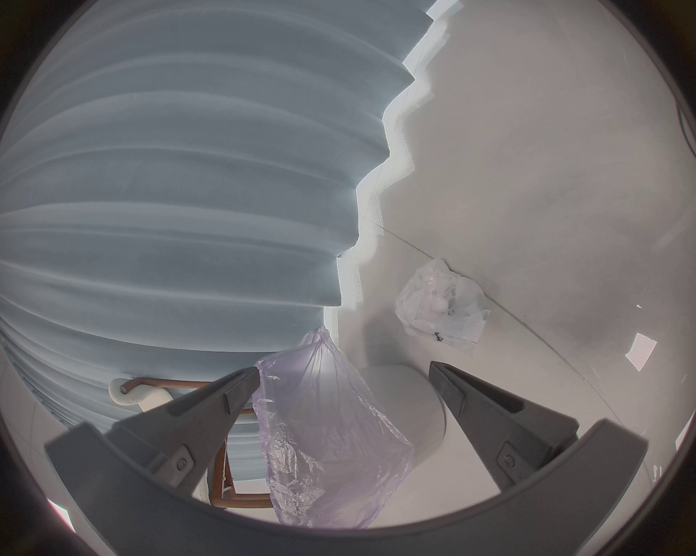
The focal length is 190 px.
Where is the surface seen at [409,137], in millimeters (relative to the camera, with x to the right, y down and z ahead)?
(125, -286, 313)

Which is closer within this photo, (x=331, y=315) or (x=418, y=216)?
(x=418, y=216)

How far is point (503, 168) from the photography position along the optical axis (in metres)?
0.166

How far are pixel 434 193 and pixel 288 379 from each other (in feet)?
1.073

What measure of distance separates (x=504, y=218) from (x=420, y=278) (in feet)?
0.422

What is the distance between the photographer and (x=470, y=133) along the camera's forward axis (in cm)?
19.8

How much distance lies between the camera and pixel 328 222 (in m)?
0.389

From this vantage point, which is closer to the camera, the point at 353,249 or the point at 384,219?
the point at 384,219

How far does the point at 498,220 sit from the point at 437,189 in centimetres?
11.7

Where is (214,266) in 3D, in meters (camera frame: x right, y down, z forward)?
(-0.298, -0.027, 0.363)

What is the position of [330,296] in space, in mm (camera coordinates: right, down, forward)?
(-45, 46, 476)

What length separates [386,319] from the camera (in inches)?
14.39

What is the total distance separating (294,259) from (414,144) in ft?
1.223

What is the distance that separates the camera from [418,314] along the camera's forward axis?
0.224 meters

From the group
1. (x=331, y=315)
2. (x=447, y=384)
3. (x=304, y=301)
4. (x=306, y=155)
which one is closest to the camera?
(x=447, y=384)

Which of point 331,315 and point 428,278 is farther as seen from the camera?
point 331,315

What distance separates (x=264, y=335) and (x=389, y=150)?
59.1cm

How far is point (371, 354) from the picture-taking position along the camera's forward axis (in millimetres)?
404

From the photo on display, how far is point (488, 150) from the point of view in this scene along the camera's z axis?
0.588 ft

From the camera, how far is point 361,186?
46.7cm

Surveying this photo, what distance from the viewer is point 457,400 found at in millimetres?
67

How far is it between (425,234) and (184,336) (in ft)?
2.113

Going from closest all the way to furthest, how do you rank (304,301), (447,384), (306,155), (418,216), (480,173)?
(447,384) < (480,173) < (418,216) < (306,155) < (304,301)
